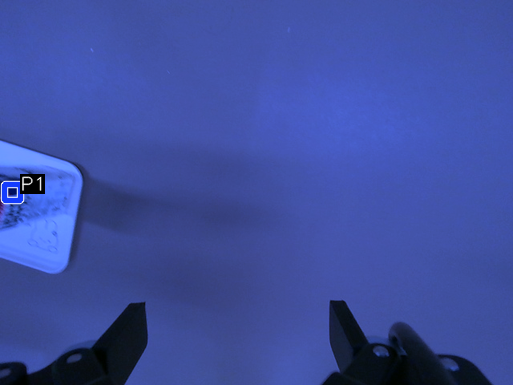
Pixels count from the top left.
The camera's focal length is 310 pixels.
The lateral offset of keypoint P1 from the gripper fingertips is 12.8 inches to the left.
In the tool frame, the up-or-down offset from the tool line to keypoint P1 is 1.2 inches up.
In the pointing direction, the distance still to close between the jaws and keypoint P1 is 10.5 inches.
